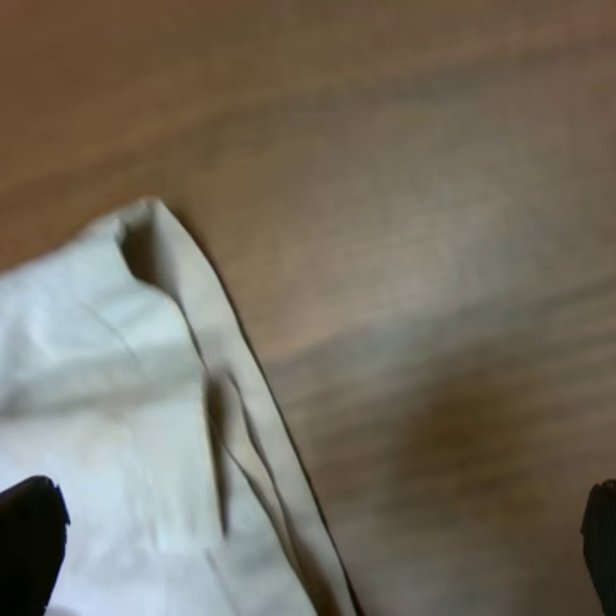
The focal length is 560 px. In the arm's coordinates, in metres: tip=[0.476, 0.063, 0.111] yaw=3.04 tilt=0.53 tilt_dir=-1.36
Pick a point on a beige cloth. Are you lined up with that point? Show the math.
Beige cloth: at (48, 377)
Spot straight below the gripper: (380, 422)
Gap right in the picture ≈ -0.144 m
Gap up in the picture ≈ 0.014 m
Picture right, in the arm's axes = (cos(yaw), sin(yaw)) = (cos(3.04), sin(3.04)) = (-0.995, 0.101)
Picture up, in the arm's axes = (-sin(yaw), cos(yaw)) = (-0.101, -0.995)
Move = gap right × picture right + gap up × picture up = -0.144 × (-0.995, 0.101) + 0.014 × (-0.101, -0.995) = (0.142, -0.028) m
New position = tip + move = (0.476, 0.063) + (0.142, -0.028) = (0.618, 0.035) m
Length of the move = √(0.142² + (-0.028)²) = 0.145 m
Lined up (within 0.02 m)? 0.145 ≥ 0.02, so no
